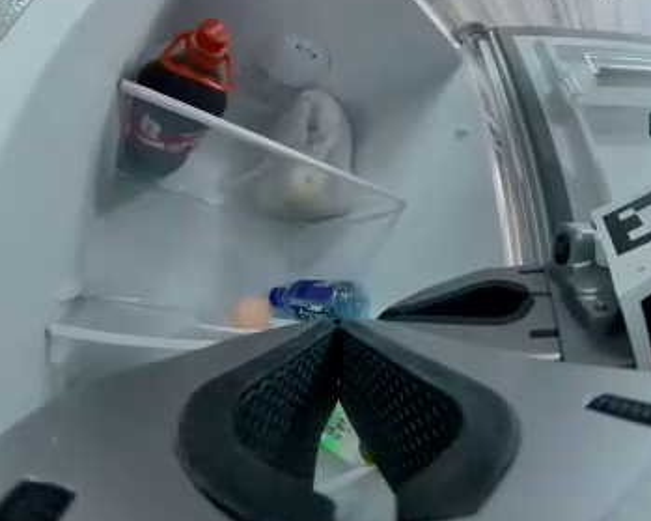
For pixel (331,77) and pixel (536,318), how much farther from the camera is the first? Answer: 11.3 inches.
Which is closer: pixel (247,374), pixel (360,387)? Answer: Pixel (247,374).
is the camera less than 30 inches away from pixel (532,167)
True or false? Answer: True.
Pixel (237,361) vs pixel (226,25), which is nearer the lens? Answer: Pixel (237,361).
